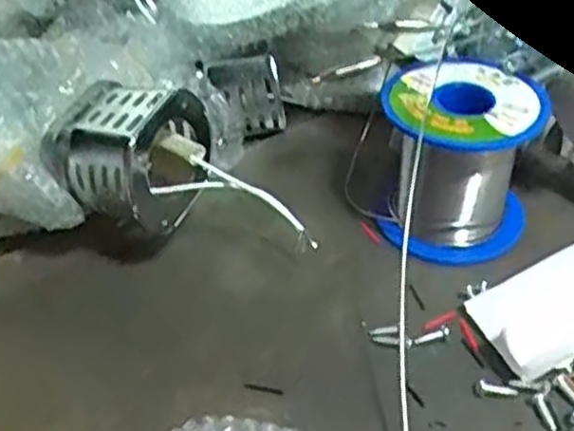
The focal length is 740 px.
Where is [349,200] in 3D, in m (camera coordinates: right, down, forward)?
(0.030, -0.007, 0.354)

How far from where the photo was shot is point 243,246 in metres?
0.34

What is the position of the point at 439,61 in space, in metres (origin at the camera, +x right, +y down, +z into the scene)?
(0.068, -0.069, 0.332)

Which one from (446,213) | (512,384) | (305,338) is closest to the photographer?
(512,384)

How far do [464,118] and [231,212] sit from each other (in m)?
0.12

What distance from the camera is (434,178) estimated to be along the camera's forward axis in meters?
0.32

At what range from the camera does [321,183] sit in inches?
14.46

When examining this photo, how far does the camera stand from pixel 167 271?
0.33 m

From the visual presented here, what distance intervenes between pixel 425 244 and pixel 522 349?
0.08 m

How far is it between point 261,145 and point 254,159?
0.040 feet

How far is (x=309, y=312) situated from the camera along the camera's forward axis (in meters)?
0.30

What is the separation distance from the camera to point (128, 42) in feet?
1.34

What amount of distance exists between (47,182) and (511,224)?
0.664 feet

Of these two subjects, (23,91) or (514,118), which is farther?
(23,91)

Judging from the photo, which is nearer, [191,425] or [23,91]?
[191,425]

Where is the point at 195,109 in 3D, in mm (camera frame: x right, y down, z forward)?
(-40, -47, 326)

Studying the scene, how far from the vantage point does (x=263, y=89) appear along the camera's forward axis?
0.40 m

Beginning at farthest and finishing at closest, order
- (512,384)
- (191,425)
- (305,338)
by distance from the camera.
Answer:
(305,338) → (512,384) → (191,425)

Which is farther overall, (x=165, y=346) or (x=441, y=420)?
(x=165, y=346)

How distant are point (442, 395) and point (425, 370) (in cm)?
1.2

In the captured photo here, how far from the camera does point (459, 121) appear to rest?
297mm

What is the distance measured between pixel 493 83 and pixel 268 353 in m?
0.15

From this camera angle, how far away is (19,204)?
12.24 inches
